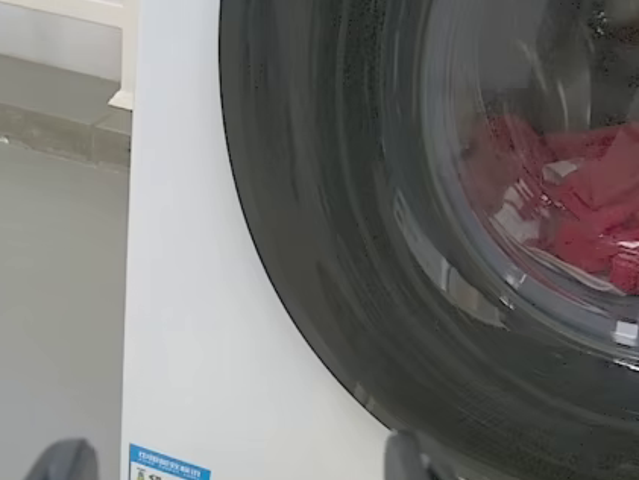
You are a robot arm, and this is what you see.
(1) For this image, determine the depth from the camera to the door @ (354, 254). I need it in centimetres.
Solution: 38.4 cm
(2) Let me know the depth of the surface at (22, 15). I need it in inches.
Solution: 46.0 in
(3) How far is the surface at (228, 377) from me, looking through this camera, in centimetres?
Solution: 46.8 cm
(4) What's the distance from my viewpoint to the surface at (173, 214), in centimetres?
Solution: 42.2 cm
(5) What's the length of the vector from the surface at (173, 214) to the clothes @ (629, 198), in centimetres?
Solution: 27.5 cm
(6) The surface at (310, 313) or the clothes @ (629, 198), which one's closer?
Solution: The surface at (310, 313)
